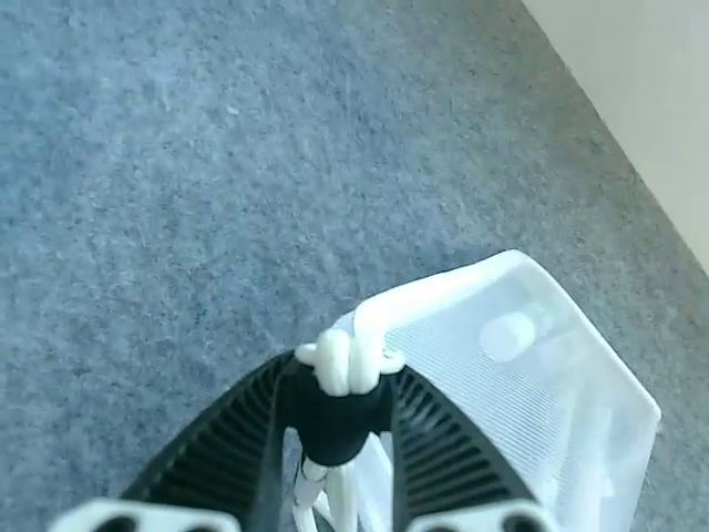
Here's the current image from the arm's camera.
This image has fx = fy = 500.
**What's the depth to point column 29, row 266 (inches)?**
7.4 inches

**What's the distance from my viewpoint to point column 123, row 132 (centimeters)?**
23.6 centimeters

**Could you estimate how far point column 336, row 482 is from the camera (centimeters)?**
13.4 centimeters

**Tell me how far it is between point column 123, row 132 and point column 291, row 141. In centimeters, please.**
8.7 centimeters

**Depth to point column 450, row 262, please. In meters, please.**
0.294 meters

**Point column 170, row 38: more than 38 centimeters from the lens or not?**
no

